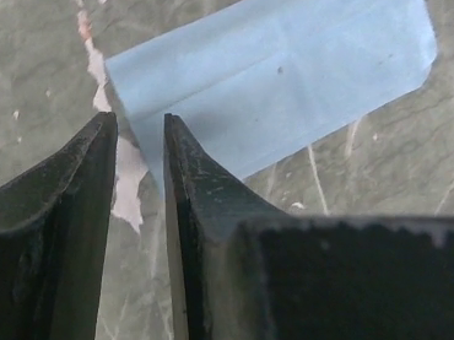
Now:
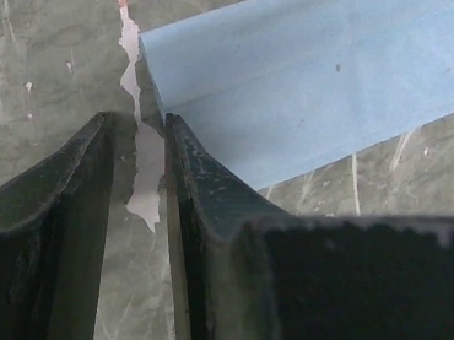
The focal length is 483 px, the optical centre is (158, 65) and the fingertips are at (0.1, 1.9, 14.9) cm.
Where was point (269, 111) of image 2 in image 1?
[225, 114]
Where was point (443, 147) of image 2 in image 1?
[391, 132]
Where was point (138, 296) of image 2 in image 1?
[133, 294]
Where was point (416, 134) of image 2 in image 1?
[363, 122]
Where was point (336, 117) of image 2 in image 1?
[287, 113]
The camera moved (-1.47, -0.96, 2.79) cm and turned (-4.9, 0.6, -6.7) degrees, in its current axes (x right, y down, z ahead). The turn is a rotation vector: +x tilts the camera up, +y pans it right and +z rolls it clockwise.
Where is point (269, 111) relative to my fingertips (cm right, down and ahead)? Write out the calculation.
In image 1: (225, 114)
Lens distortion: small
Corrected for the turn = (225, 114) rotated by (4.9, -0.6, 6.7) degrees = (216, 80)
Parallax in x = 216 - 269 = -53 px
Pixels from centre = 216 - 158 = 58 px
Depth = (focal length * move right - pixels from centre * move ahead) / parallax = (483 * (-1.47) - 58 * 2.79) / (-53) = (-710.01 - 161.82) / (-53) = -871.83 / (-53) = 16.4 cm
Right of the camera = (x - centre x) * depth / focal length = (269 - 158) * 16.4 / 483 = 3.8 cm
Down from the camera = (y - centre y) * depth / focal length = (111 - 65) * 16.4 / 483 = 1.6 cm
Offset = (right, down, depth) - fingertips = (3.8, 1.6, 16.4) - (0.1, 1.9, 14.9) = (3.7, -0.3, 1.5) cm
Between the fingers? maybe
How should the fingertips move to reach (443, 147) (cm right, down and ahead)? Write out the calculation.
In image 1: (391, 132)
Lens distortion: small
Corrected for the turn = (391, 132) rotated by (4.9, -0.6, 6.7) degrees = (376, 116)
Parallax in x = 376 - 443 = -67 px
Pixels from centre = 376 - 158 = 218 px
Depth = (focal length * move right - pixels from centre * move ahead) / parallax = (483 * (-1.47) - 218 * 2.79) / (-67) = (-710.01 - 608.22) / (-67) = -1318.23 / (-67) = 19.7 cm
Right of the camera ~ 11.8 cm
Down from the camera ~ 3.4 cm
Offset = (right, down, depth) - fingertips = (11.8, 3.4, 19.7) - (0.1, 1.9, 14.9) = (11.7, 1.5, 4.8) cm
Between the fingers? no
